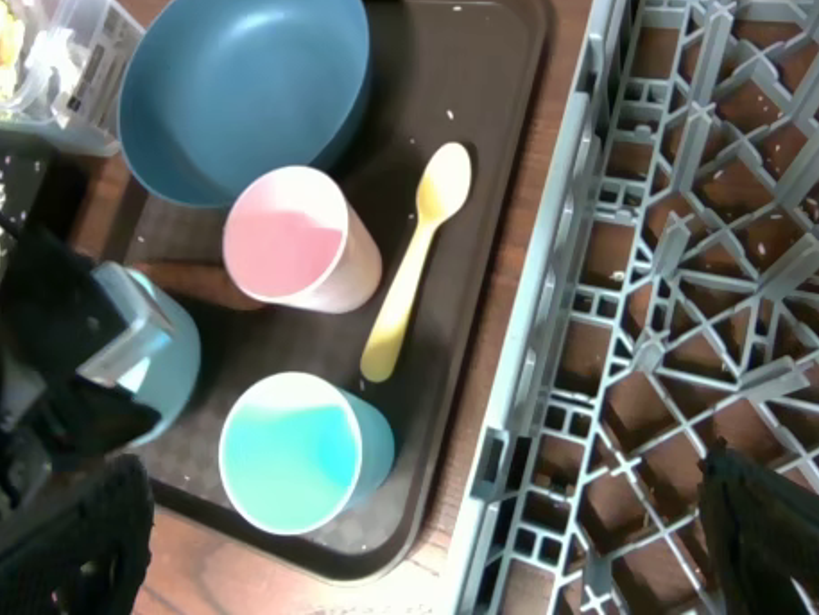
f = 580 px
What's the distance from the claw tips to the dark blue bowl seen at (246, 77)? Approximately 43.8 centimeters.
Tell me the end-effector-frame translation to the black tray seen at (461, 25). Right: 3.1 centimeters, up: 7.0 centimeters, forward: 38.3 centimeters.
